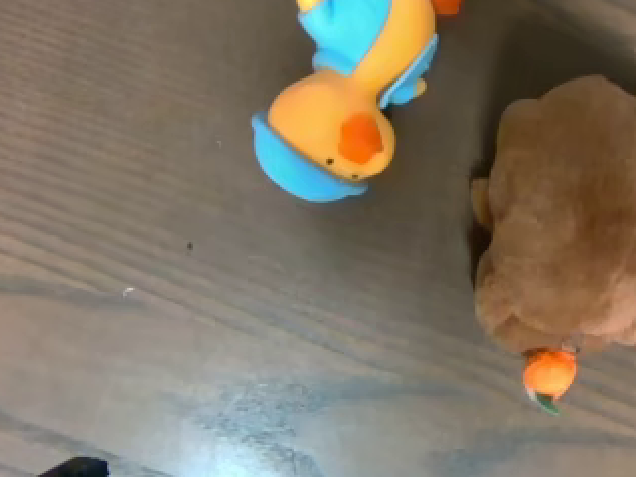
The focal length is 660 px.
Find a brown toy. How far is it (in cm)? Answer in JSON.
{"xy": [590, 214], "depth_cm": 22.5}
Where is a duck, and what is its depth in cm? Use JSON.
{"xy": [343, 83], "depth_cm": 25.6}
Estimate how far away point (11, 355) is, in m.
0.281
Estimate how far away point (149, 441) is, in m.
0.286
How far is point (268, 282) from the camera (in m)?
0.294
